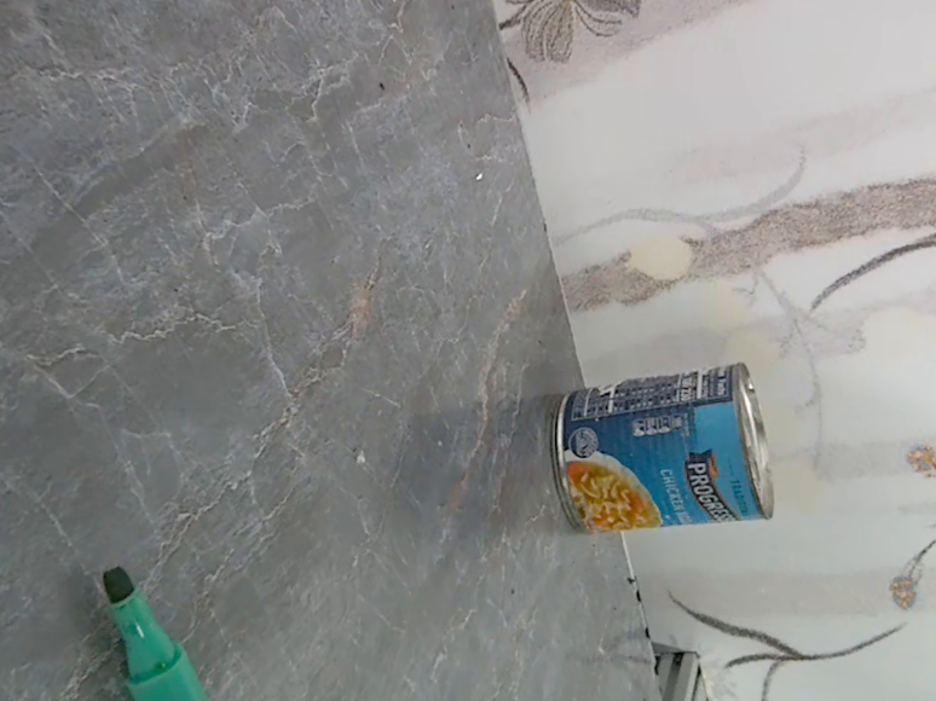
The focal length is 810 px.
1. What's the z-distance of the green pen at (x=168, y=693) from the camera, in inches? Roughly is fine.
It's roughly 8 in from the lens.
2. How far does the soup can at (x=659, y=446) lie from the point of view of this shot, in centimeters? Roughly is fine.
The depth is 45 cm.
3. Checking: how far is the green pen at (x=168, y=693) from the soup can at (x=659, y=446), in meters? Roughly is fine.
About 0.31 m, straight-line.
